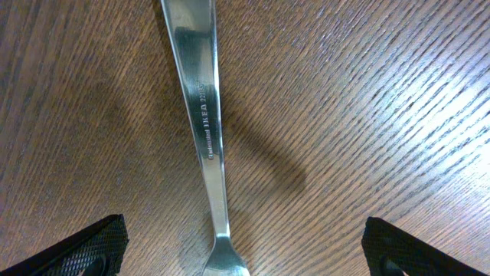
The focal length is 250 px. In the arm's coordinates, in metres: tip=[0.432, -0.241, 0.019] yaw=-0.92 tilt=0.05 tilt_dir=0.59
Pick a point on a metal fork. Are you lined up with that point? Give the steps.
Metal fork: pixel (189, 14)
Going straight down, the gripper lands at: (242, 190)
Offset right in the image ≈ -0.019 m
Offset up in the image ≈ 0.076 m
Image right, in the arm's axes = (cos(yaw), sin(yaw)) = (cos(-0.92), sin(-0.92)) = (0.606, -0.796)
Image up, in the arm's axes = (-sin(yaw), cos(yaw)) = (0.796, 0.606)
Move = offset right · image right + offset up · image up = -0.019 · (0.606, -0.796) + 0.076 · (0.796, 0.606) = (0.049, 0.061) m
Target = tip + move = (0.432, -0.241) + (0.049, 0.061) = (0.481, -0.180) m
Distance to move = √(0.049² + 0.061²) = 0.078 m
Lined up (within 0.02 m)? 0.078 ≥ 0.02, so no
